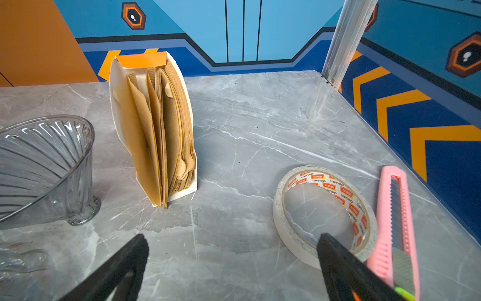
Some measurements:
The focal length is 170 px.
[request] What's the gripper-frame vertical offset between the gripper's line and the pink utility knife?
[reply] 6.0 centimeters down
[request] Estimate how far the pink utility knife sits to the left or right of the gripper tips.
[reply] 13.8 centimeters right
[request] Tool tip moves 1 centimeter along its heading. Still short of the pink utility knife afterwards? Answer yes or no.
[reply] yes
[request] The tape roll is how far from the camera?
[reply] 19.7 centimeters
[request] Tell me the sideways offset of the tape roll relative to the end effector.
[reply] 8.4 centimeters right
